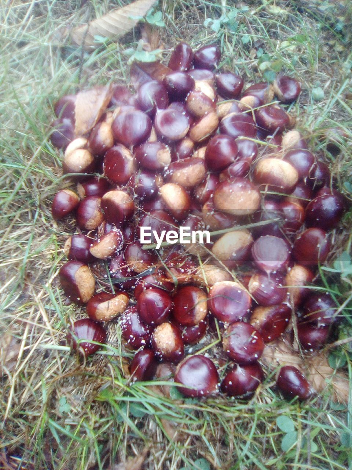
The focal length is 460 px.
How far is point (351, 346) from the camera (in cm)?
30.5
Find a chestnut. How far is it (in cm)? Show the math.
Pixel: (237, 196)
Edge pixels: (214, 194), (260, 199)
Size in the image = √((260 − 214)² + (199 − 194)²) = 46 px
True size ≈ 3.2 cm
Depth = focal length × true size ÷ size in the image = 460 × 3.2 ÷ 46 = 32.0 cm
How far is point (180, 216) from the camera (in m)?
0.332
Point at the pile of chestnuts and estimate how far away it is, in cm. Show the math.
Pixel: (197, 189)
Edge pixels: (172, 50), (234, 394)
Size in the image = √((234 − 172)² + (394 − 50)²) = 350 px
True size ≈ 25.3 cm
Depth = focal length × true size ÷ size in the image = 460 × 25.3 ÷ 350 = 33.3 cm
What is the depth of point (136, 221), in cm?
34.8
